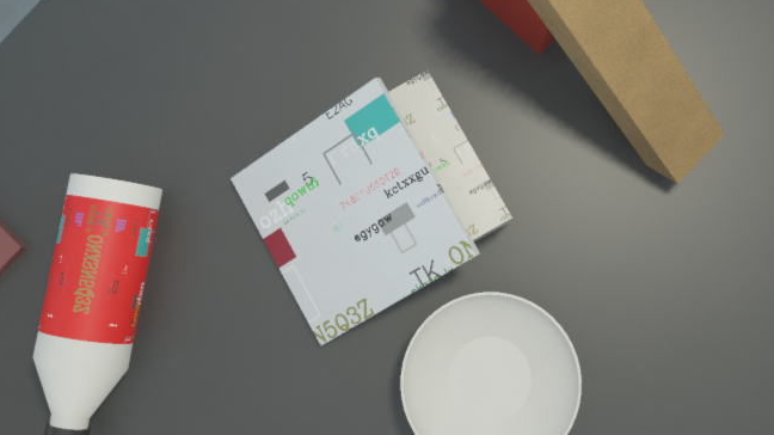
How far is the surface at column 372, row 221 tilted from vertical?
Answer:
approximately 65°
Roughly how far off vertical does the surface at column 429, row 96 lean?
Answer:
approximately 90°
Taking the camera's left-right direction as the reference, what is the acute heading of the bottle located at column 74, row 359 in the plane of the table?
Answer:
approximately 81°
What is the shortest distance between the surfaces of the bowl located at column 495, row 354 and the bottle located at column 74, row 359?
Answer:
approximately 19 cm
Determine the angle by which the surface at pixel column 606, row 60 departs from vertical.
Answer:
approximately 47°
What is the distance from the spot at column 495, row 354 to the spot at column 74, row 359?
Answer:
approximately 29 cm
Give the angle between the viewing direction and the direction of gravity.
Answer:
approximately 6°
